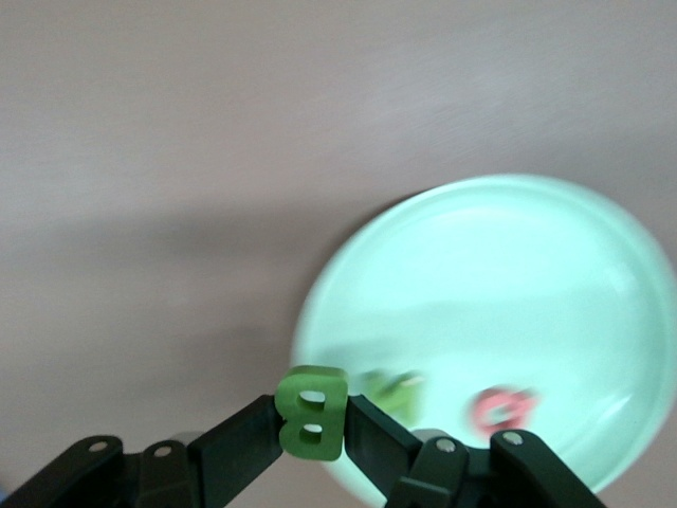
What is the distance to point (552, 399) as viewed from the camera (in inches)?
9.27

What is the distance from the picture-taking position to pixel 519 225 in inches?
8.54

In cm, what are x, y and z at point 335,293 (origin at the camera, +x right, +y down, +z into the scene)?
(-0.3, 2.0, 21.5)

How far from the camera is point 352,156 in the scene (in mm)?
216

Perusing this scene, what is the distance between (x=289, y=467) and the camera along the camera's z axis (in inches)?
9.95

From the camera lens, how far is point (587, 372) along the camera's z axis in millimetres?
232

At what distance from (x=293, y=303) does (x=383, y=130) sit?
0.11 metres

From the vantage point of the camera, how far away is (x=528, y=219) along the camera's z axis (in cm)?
21.6

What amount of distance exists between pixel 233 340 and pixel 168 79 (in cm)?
14.4

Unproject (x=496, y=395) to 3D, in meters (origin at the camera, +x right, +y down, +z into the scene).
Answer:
(0.089, 0.080, 0.233)

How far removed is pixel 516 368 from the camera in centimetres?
23.3

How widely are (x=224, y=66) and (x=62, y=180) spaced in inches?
4.24

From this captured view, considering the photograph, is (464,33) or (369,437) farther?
(464,33)

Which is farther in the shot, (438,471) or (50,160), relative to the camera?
(50,160)

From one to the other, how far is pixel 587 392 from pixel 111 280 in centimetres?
27.9

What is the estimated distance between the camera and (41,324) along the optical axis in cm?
23.6
